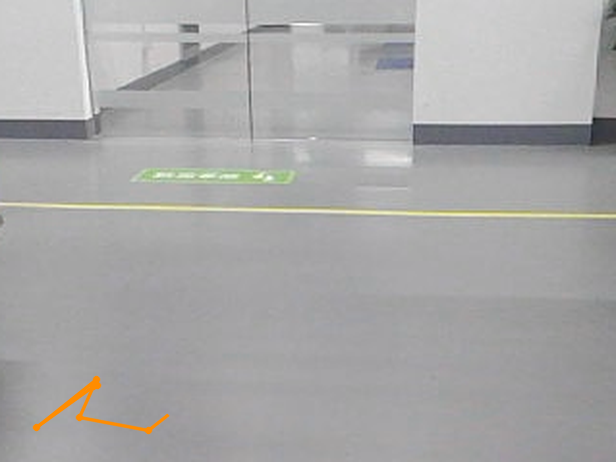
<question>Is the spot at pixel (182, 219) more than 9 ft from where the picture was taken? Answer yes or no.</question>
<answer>yes</answer>
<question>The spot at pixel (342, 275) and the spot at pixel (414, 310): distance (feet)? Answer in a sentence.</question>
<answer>Between the spot at pixel (342, 275) and the spot at pixel (414, 310), the distance is 1.2 ft.</answer>
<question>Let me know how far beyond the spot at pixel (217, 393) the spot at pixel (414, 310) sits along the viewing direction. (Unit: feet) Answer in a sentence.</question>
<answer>The additional distance from the camera to the spot at pixel (414, 310), beyond the spot at pixel (217, 393), is 1.7 ft.</answer>
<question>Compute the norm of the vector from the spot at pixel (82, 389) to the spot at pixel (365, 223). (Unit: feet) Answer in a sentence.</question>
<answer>A straight line from the spot at pixel (82, 389) to the spot at pixel (365, 223) would be 5.4 ft long.</answer>
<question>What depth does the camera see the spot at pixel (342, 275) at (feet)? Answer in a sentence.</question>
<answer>From the lens, the spot at pixel (342, 275) is about 10.1 ft away.</answer>
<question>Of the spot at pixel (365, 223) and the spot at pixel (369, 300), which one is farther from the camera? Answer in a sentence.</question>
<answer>Comparing the spot at pixel (365, 223) and the spot at pixel (369, 300), the more distant object is the spot at pixel (365, 223).</answer>
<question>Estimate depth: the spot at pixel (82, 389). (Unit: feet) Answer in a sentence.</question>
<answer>The spot at pixel (82, 389) sits 7.5 ft from the camera.</answer>
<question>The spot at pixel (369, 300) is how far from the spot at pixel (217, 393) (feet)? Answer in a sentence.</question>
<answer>The distance from the spot at pixel (217, 393) to the spot at pixel (369, 300) is 2.4 ft.</answer>
